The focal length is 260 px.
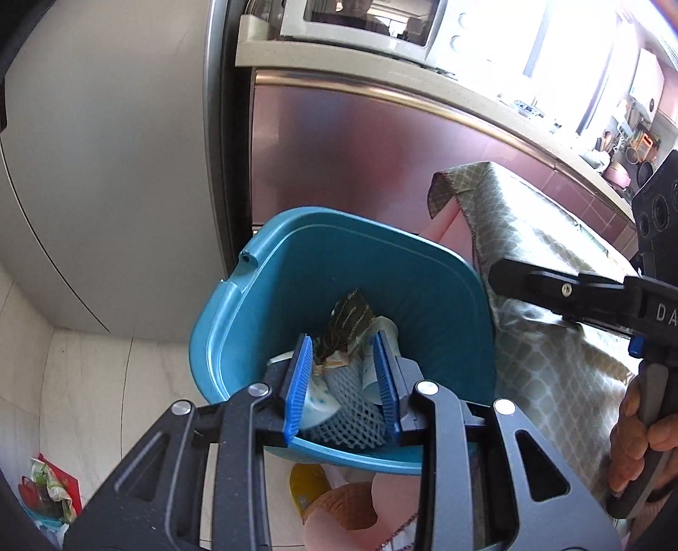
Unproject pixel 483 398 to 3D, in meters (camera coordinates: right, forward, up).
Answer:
(0.094, 0.140, -0.082)

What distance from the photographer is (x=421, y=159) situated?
0.451m

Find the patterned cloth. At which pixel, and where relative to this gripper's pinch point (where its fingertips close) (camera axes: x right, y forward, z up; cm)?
(551,360), offset (11.7, -2.6, -1.4)

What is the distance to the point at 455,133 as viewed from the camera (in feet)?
1.333

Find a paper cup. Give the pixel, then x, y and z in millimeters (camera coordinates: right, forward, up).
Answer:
[316, 409], at (-27, 244, -140)

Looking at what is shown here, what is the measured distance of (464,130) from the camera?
1.313 feet

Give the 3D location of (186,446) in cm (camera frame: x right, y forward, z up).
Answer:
(-4.2, 4.9, -4.7)

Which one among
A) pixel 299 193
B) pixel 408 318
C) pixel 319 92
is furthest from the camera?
pixel 299 193

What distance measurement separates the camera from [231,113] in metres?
0.341

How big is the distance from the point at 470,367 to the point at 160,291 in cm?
61.5

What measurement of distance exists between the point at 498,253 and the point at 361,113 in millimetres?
320

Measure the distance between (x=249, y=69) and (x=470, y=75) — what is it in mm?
687

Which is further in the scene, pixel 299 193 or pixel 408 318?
pixel 299 193

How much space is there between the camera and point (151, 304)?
21.00 inches

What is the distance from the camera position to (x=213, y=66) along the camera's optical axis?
8.78 inches

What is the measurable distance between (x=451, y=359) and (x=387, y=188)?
379mm

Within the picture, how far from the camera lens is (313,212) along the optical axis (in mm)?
222

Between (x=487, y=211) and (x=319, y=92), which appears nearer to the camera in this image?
(x=487, y=211)

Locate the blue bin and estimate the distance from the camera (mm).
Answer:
(297, 262), 239 mm

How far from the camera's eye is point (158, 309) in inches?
21.84
